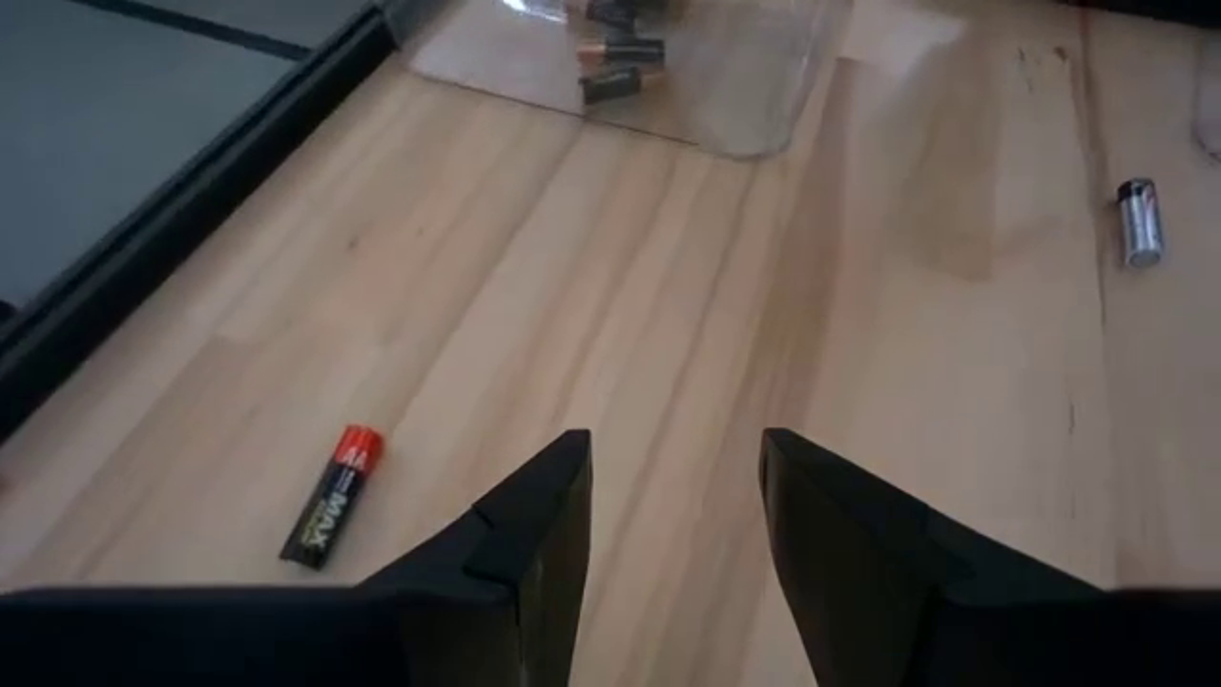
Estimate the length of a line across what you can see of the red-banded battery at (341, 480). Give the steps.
True span ≈ 4.7 cm
Edge pixels: (300, 563), (368, 429)
Apparent span = √((368 − 300)² + (563 − 429)²) = 150 px
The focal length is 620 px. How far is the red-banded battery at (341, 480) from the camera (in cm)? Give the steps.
Distance from the camera = focal length × true span / apparent span = 620 × 4.7 / 150 = 19.4 cm
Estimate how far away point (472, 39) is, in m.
0.35
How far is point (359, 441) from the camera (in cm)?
21.4
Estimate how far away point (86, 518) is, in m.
0.21
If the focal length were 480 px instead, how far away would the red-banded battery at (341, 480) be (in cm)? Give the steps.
Distance from the camera = focal length × true span / apparent span = 480 × 4.7 / 150 = 15.0 cm
